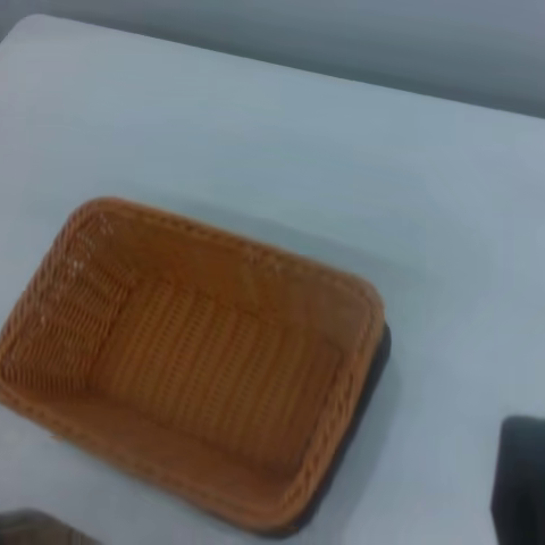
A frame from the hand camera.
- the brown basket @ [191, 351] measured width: 201 millimetres
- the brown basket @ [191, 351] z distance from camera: 629 millimetres
